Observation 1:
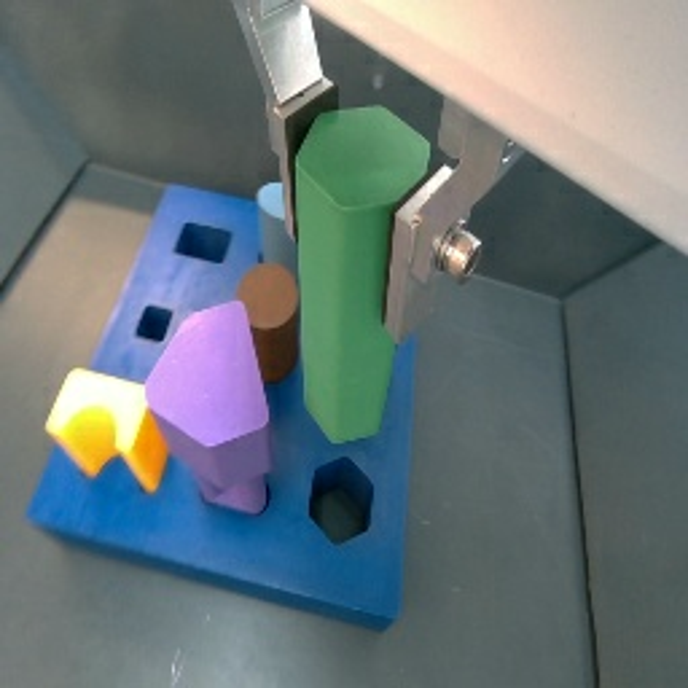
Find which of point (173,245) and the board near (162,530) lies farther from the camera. point (173,245)
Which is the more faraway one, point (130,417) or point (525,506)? point (525,506)
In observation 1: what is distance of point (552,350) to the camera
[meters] 0.391 m
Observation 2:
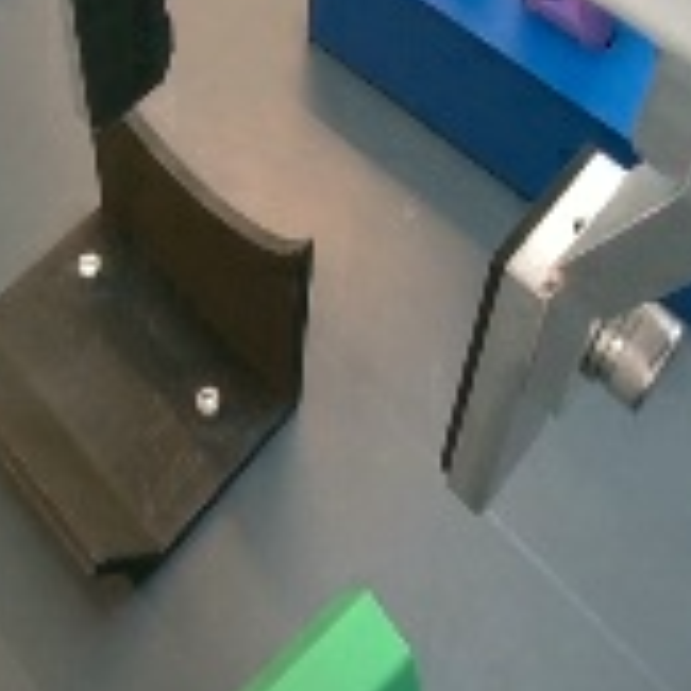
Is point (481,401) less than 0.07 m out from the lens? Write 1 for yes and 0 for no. 0
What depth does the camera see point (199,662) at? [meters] 0.289 m
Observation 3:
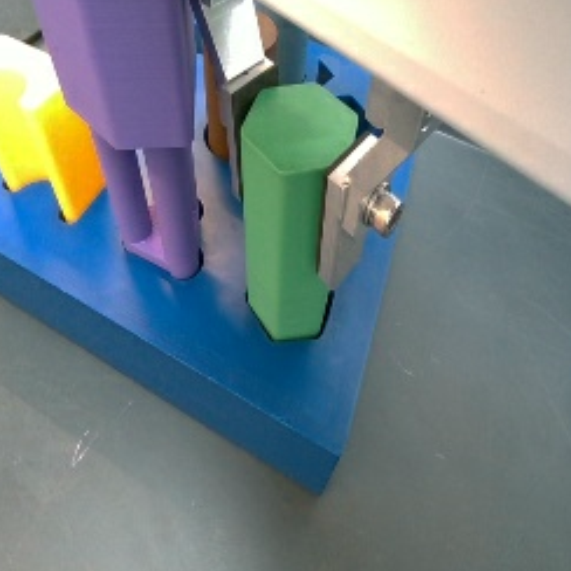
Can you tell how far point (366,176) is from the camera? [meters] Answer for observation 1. 0.120 m
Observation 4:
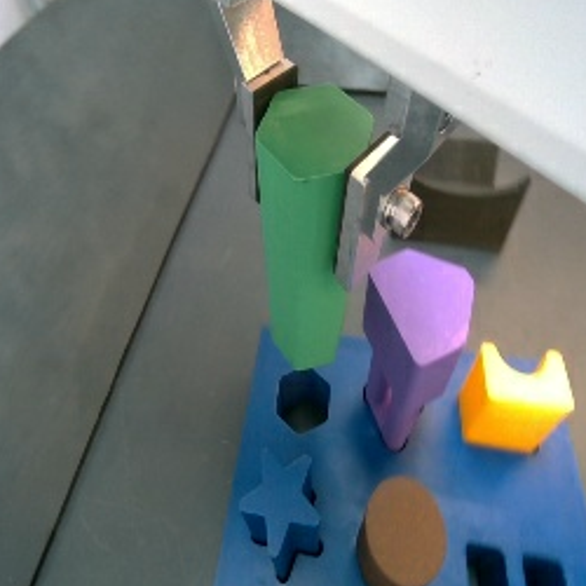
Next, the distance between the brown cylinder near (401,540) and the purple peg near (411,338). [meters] 0.077 m
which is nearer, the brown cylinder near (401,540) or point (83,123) the brown cylinder near (401,540)
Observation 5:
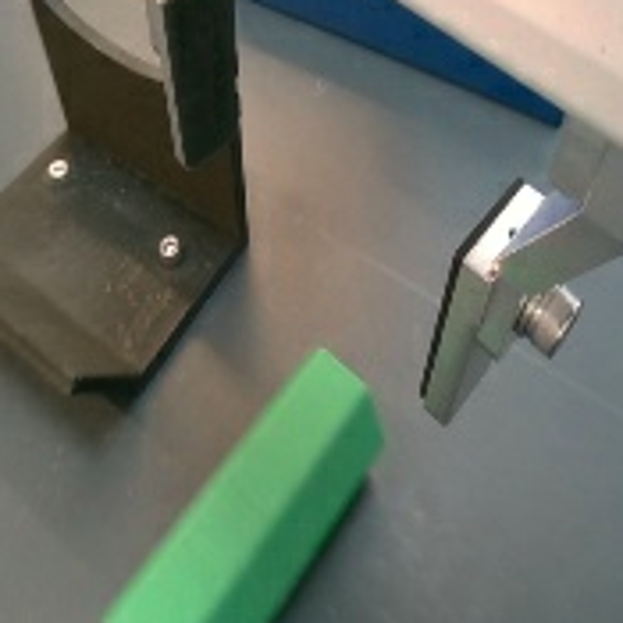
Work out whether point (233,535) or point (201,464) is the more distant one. point (201,464)
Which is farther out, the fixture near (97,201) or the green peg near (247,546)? the fixture
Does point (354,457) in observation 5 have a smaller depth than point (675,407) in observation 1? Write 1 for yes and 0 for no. 1
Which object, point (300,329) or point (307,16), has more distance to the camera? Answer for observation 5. point (307,16)
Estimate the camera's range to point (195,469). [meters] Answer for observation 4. 0.307 m
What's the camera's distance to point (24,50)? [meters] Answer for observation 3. 0.163 m
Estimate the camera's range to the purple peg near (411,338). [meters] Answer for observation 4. 0.183 m
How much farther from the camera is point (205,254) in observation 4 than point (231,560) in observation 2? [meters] 0.118 m
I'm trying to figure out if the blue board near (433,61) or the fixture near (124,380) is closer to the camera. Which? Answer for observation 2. the fixture
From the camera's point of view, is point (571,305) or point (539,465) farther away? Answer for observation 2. point (539,465)
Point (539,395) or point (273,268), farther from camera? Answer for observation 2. point (273,268)
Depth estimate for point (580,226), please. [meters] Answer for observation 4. 0.417 m
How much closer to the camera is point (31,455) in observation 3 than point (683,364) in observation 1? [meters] 0.132 m
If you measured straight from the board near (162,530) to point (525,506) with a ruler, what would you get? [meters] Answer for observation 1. 0.265 m
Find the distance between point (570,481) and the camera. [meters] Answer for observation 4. 0.243 m
